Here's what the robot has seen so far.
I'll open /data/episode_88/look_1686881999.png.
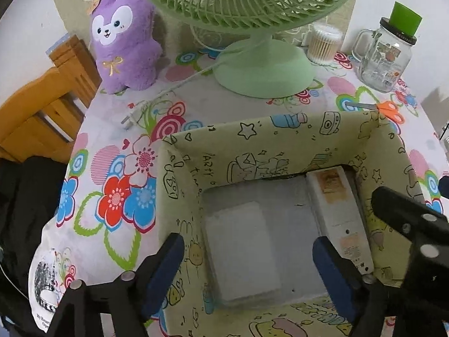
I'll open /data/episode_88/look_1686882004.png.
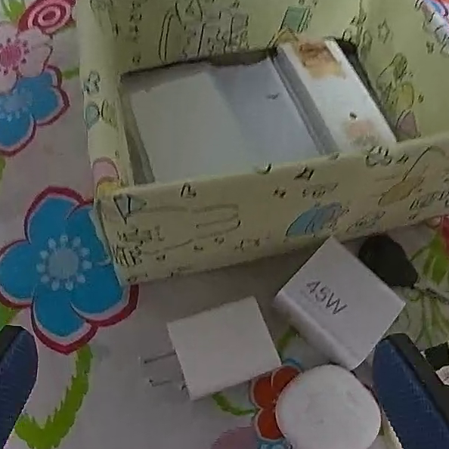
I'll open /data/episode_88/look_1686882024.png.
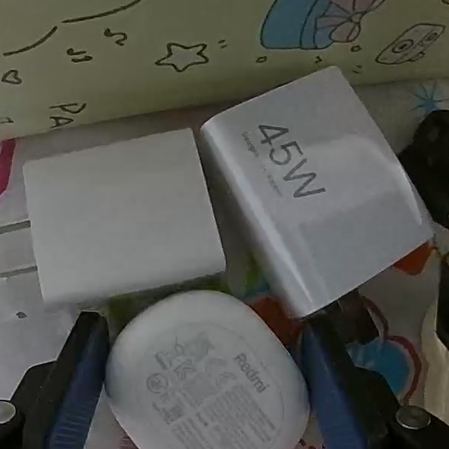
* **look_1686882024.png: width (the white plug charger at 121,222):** 0.045 m
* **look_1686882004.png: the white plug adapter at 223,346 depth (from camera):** 0.212 m
